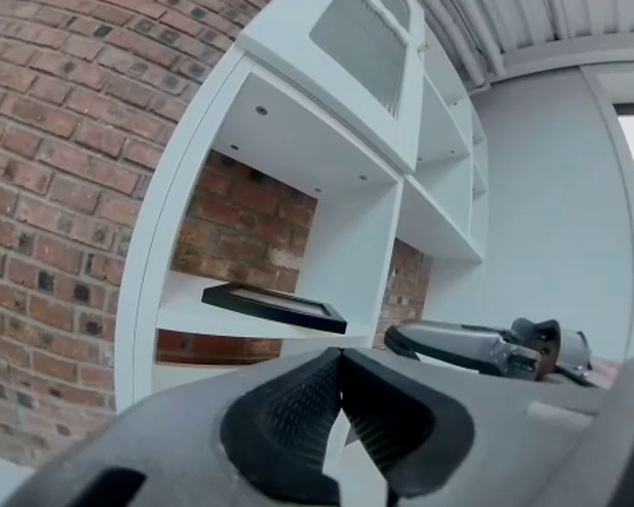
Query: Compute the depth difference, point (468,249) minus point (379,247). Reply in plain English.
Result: Just about 29.2 cm.
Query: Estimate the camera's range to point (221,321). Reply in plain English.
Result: 16.7 cm.
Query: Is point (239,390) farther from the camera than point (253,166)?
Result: No
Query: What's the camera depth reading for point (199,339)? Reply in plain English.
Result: Somewhere near 42.8 cm.
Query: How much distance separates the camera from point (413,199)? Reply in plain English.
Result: The depth is 38.5 cm.
